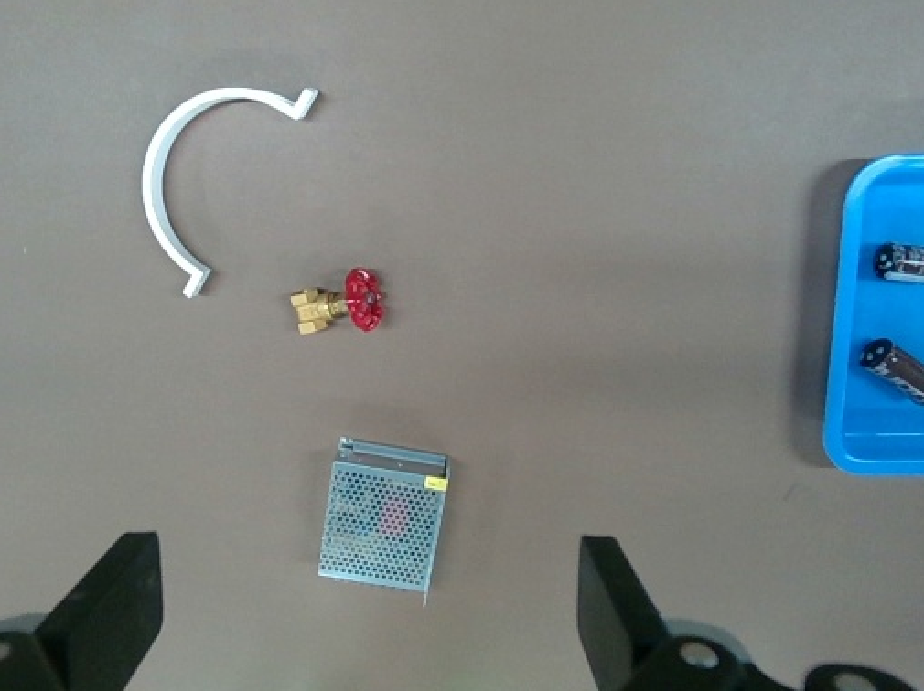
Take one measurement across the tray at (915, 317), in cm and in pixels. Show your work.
Actual span ≈ 26.4 cm
Edges: (906, 154), (906, 474)
Span in the image = 474 - 154 = 320 px
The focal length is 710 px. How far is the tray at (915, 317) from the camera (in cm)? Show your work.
Depth = focal length × actual span / span in the image = 710 × 26.4 / 320 = 58.6 cm
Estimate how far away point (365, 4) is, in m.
0.563
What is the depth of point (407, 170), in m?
0.587
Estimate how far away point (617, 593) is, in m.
0.124
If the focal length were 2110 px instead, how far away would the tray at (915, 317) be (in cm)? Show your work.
Depth = focal length × actual span / span in the image = 2110 × 26.4 / 320 = 174.1 cm
